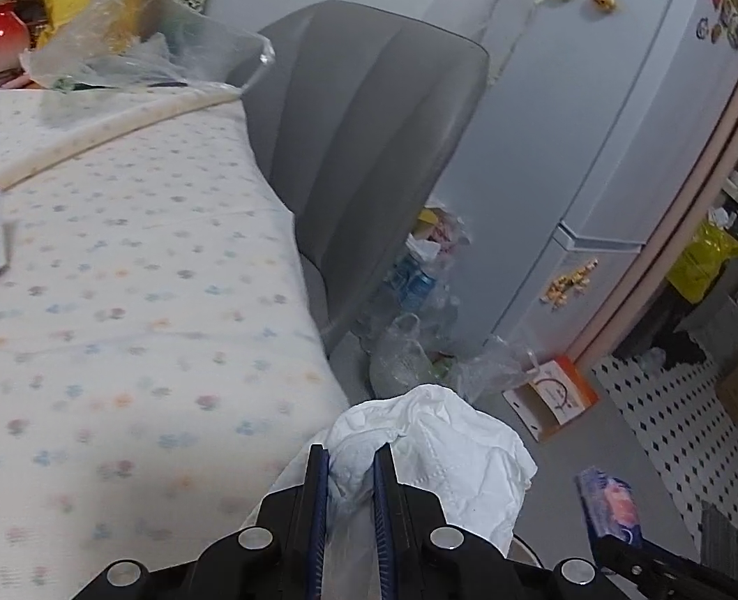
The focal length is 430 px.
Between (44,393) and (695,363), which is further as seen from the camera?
(695,363)

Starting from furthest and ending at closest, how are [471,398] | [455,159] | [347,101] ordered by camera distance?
[455,159], [471,398], [347,101]

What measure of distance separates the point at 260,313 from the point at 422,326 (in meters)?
0.928

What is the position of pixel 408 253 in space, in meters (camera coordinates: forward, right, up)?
(1.082, 0.100, 0.118)

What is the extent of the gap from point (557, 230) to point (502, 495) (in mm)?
933

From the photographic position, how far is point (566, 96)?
0.830 m

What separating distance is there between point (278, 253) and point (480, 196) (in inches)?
37.81

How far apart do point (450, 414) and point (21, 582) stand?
0.537 ft

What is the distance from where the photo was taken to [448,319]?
3.956 ft

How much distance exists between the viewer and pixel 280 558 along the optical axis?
66 millimetres

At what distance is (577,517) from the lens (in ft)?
3.307

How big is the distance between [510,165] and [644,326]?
3.519 feet

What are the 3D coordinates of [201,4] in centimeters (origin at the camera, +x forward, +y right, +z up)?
(68.0, -32.5, 62.1)

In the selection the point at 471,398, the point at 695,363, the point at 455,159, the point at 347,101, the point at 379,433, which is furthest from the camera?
the point at 695,363

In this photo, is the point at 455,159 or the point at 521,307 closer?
the point at 521,307

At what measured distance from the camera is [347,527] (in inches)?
4.25

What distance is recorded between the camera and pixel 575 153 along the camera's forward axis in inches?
33.24

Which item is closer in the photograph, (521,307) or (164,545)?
(164,545)

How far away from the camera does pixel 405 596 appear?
57 millimetres

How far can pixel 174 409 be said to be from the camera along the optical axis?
0.164 m

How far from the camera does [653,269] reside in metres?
1.099

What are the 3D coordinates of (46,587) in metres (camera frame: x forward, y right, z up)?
(0.091, -0.112, -0.096)

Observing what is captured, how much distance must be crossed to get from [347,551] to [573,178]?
3.129 ft
